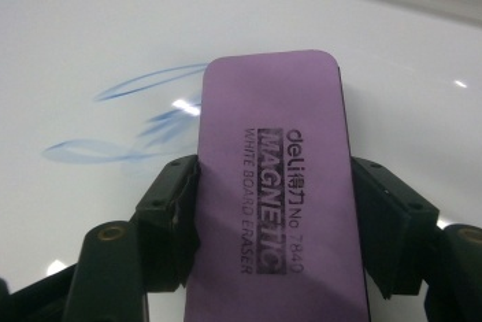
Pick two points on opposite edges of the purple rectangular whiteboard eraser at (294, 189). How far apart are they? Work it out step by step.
True size: about 4.4 cm
Endpoints: (199, 189), (352, 189)
Size in pixels = 352 - 199 = 153 px
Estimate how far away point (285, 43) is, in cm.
14.8
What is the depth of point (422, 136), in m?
0.124
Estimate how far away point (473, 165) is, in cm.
11.8
